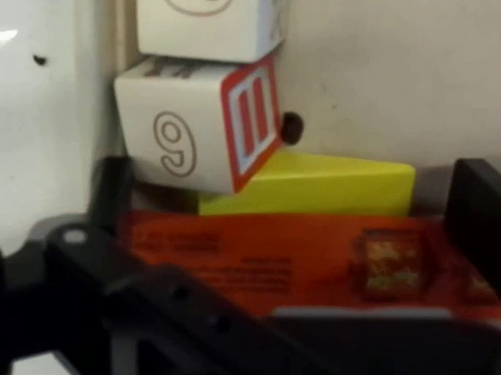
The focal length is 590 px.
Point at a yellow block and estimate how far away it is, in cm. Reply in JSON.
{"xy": [311, 186], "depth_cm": 15.7}
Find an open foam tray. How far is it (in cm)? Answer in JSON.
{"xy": [464, 2], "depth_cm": 15.2}
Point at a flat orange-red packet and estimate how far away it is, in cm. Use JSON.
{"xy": [238, 264], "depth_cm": 15.3}
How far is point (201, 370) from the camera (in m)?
0.078
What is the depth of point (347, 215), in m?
0.157
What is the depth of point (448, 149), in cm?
16.2
